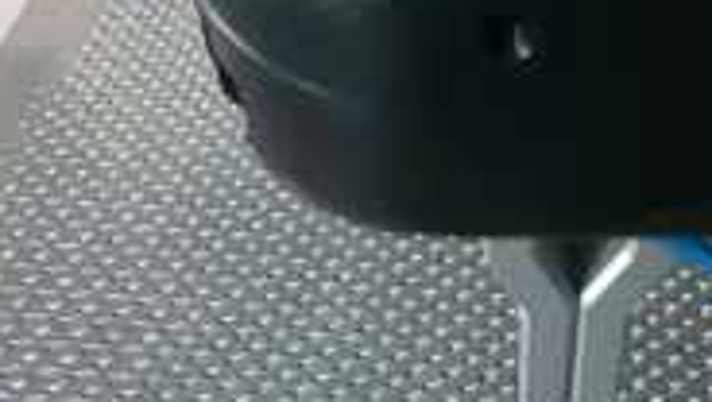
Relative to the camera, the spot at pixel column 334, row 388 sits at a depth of 0.627 m.
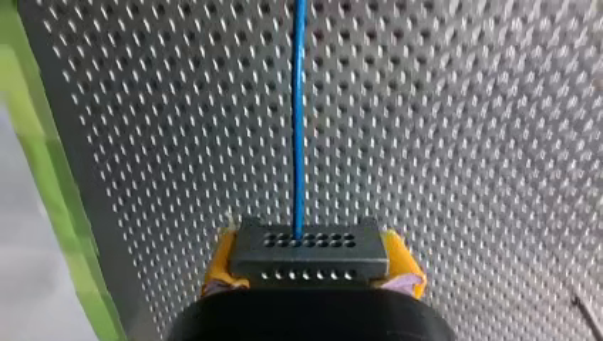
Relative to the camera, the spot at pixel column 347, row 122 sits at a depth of 0.374 m.
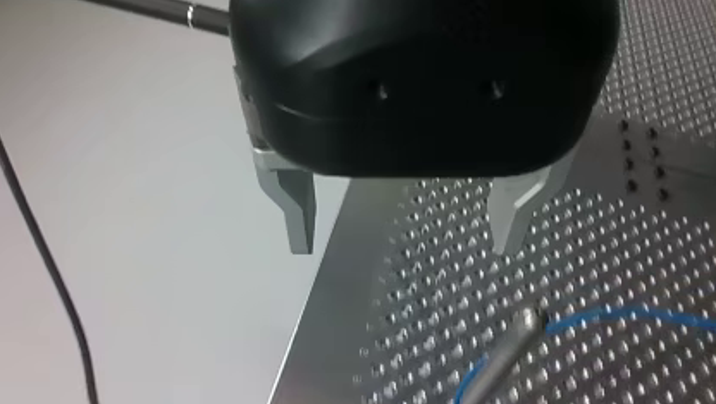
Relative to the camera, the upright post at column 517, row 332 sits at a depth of 0.214 m.
